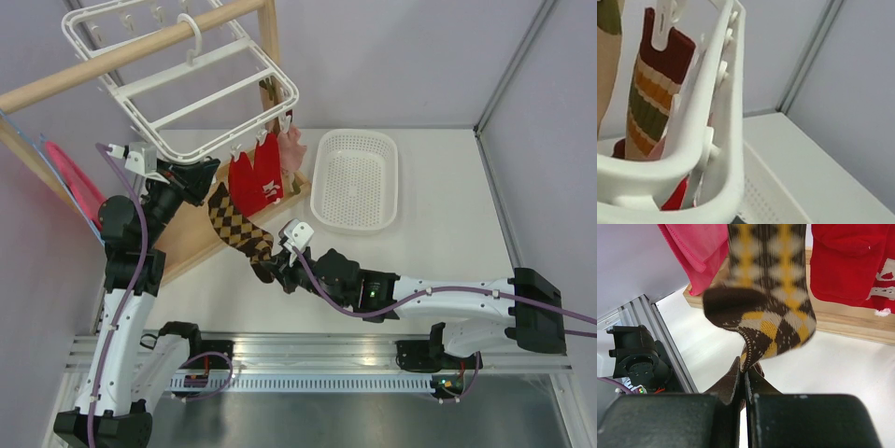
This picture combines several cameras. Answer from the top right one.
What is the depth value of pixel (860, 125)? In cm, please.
Pixel (860, 125) has a depth from the camera of 99.9 cm.
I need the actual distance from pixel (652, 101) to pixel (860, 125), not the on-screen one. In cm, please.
Measured point to point, pixel (652, 101) and pixel (860, 125) are 71.9 cm apart.
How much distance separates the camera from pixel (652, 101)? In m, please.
The z-distance from the camera to pixel (652, 101) is 0.367 m.
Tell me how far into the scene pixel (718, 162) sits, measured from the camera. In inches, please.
From the viewpoint of this photo, pixel (718, 162) is 4.8 in away.
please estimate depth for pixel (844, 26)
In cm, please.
Measured from the camera, pixel (844, 26) is 100.2 cm away.
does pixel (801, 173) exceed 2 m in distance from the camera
No.
